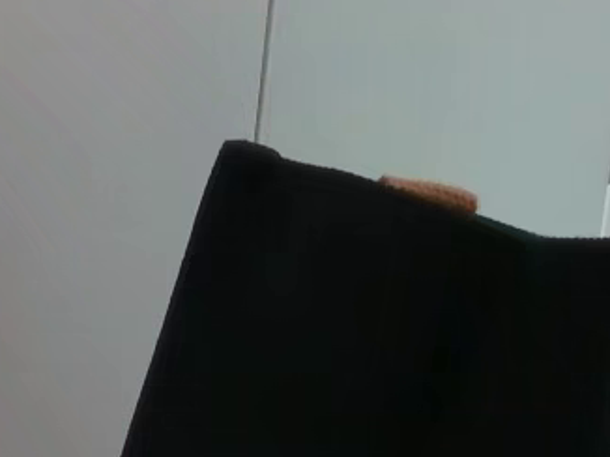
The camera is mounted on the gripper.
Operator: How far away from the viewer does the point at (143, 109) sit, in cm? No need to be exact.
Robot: 49
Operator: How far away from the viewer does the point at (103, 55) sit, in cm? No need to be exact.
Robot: 46
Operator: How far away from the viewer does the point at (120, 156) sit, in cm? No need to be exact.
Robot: 48
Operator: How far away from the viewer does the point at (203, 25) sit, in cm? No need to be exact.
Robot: 51
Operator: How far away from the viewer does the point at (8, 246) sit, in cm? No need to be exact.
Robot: 45
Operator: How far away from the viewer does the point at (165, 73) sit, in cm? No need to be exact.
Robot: 49
